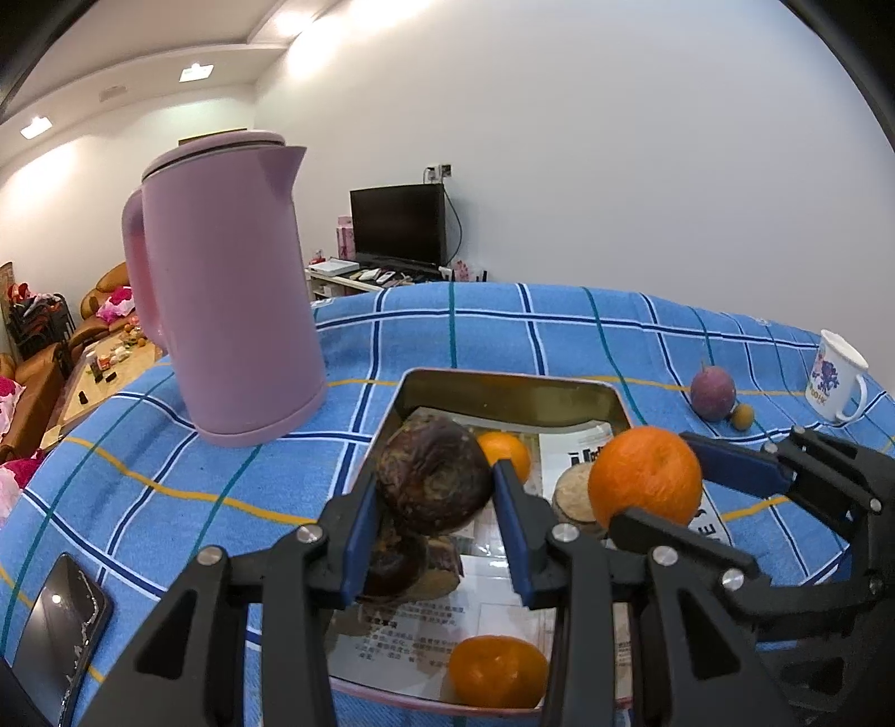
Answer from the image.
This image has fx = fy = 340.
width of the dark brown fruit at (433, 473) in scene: 35 millimetres
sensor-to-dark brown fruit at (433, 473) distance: 102 millimetres
